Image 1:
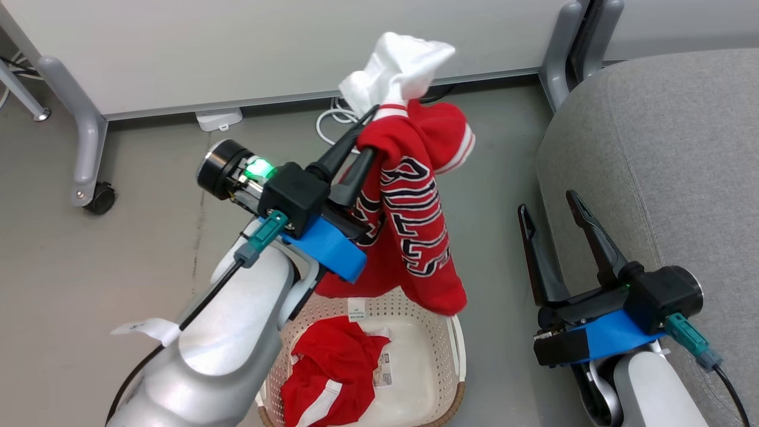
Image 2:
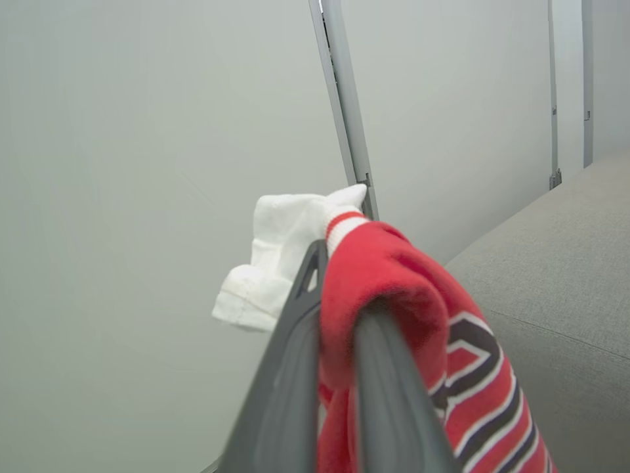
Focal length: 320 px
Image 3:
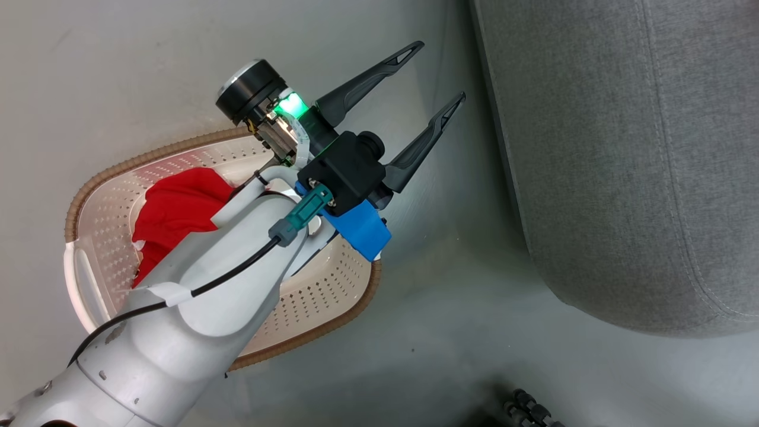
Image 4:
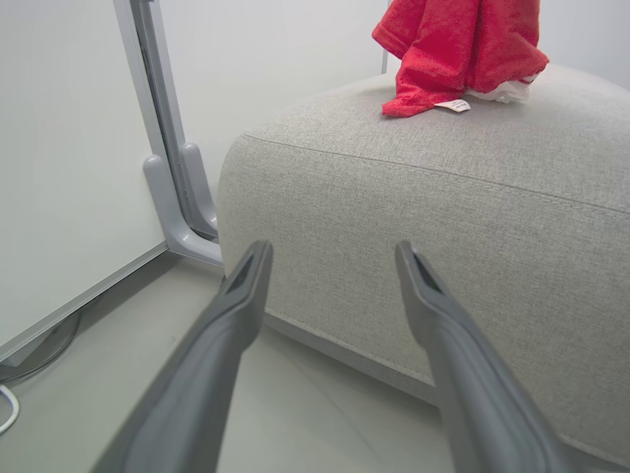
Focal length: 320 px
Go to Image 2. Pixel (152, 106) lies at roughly 20.1 inches from the camera.
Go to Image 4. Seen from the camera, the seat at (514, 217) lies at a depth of 8.8 inches.
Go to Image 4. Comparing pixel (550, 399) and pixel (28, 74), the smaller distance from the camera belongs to pixel (550, 399).
